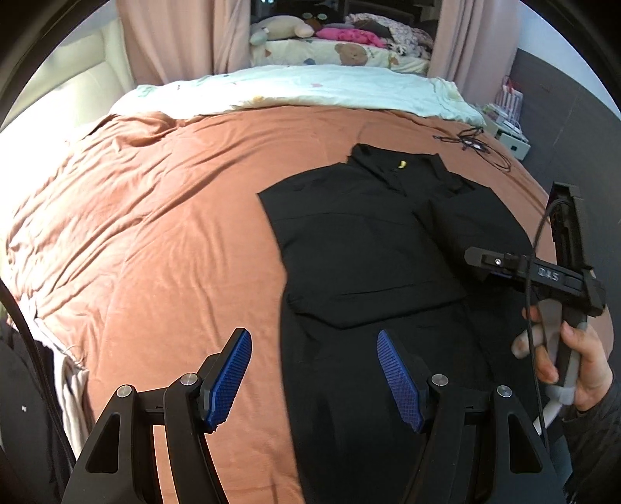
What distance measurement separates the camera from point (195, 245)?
34.5 cm

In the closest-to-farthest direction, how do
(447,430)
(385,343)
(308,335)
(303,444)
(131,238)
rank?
(447,430) → (385,343) → (303,444) → (308,335) → (131,238)

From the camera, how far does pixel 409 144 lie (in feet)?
1.81

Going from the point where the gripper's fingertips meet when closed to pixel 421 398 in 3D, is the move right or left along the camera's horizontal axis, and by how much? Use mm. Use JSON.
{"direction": "right", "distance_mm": 37}

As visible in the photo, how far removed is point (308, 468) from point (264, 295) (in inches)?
8.73

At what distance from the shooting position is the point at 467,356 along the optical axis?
0.811 ft

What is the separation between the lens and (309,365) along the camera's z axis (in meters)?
0.24

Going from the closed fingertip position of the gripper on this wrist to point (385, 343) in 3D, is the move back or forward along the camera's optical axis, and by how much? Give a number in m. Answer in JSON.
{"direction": "back", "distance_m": 0.028}

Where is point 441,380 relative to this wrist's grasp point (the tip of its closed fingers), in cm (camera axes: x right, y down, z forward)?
(4.7, 0.7, -6.1)

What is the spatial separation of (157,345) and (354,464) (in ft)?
0.92

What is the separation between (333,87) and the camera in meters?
0.69

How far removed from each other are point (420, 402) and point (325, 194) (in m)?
0.37

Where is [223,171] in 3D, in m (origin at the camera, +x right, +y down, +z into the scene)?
(-0.187, -0.199, 0.449)

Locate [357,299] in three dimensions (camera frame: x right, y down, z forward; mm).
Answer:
(57, 42, 289)

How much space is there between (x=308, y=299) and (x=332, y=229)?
118mm

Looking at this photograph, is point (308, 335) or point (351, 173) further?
point (351, 173)

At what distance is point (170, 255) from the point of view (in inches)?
13.05

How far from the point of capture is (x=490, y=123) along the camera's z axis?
3.086 ft

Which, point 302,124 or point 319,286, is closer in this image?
point 319,286

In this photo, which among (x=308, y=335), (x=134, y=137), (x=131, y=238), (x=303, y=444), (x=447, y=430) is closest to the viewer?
(x=447, y=430)

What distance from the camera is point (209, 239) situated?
1.157 feet

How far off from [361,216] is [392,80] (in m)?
0.95

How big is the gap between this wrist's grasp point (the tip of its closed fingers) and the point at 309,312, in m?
0.15

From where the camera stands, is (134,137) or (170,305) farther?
(134,137)

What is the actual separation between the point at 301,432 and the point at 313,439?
0.051ft

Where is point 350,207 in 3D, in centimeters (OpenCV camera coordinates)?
(6.3, -9.5, 37.6)

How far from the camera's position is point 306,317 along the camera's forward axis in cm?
27.6
